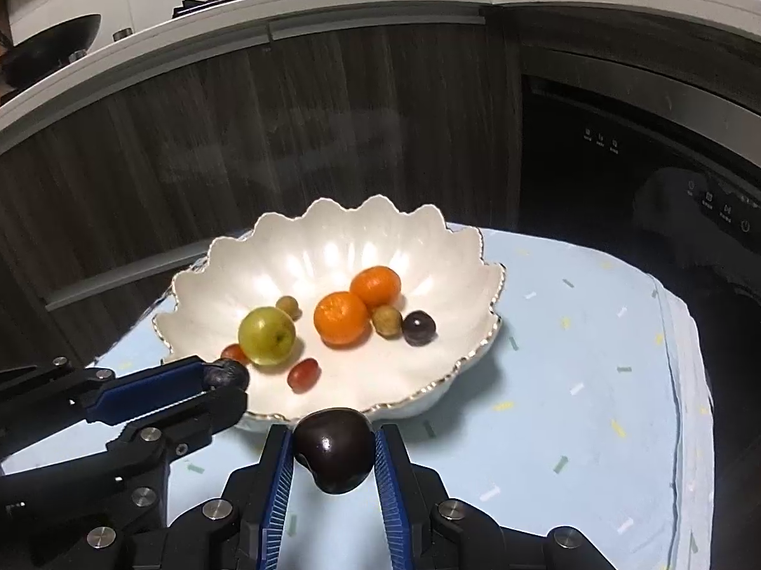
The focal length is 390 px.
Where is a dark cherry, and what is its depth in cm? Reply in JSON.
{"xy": [332, 441], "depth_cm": 11.5}
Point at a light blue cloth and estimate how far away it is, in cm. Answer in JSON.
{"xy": [572, 424], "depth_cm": 23.7}
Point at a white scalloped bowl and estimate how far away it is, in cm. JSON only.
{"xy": [307, 258], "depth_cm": 41.3}
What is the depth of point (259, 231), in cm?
40.5
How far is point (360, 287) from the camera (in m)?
0.337
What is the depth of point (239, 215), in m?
0.643
